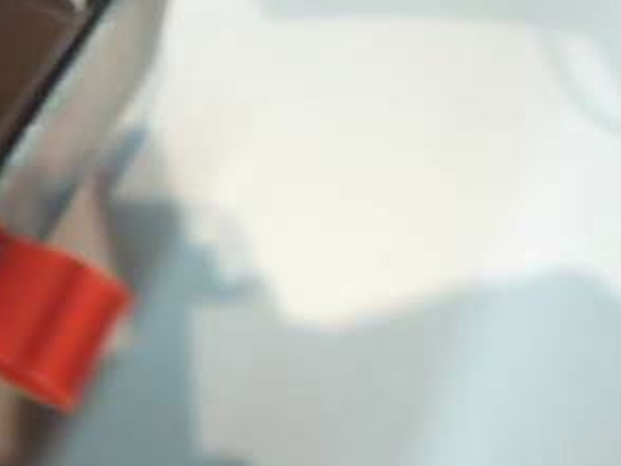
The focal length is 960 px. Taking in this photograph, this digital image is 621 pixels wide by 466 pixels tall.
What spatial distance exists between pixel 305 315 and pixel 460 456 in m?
0.051

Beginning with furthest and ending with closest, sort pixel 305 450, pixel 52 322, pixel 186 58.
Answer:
1. pixel 186 58
2. pixel 305 450
3. pixel 52 322

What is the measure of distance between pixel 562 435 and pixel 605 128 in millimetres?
95

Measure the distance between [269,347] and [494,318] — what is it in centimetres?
6.2

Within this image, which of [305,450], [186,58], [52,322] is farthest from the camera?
[186,58]

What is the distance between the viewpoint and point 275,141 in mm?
267

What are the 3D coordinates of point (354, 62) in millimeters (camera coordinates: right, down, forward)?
(12, -49, 284)

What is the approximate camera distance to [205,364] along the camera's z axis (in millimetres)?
234

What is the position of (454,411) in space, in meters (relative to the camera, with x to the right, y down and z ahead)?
(0.036, 0.045, 0.246)

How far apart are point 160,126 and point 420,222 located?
0.075m

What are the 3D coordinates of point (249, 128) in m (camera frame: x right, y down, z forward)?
(-0.017, -0.029, 0.266)

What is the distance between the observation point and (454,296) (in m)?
0.260

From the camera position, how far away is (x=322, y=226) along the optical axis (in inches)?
10.19

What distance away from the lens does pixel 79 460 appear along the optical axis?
0.217 m

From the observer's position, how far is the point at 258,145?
26.5 cm

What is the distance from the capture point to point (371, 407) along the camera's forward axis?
241 millimetres

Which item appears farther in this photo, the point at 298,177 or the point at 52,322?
the point at 298,177

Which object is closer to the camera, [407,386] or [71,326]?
[71,326]

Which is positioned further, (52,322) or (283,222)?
(283,222)

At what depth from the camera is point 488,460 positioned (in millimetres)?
243

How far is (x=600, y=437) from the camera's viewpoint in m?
0.253

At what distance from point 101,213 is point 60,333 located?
139mm

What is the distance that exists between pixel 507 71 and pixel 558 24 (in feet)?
0.086
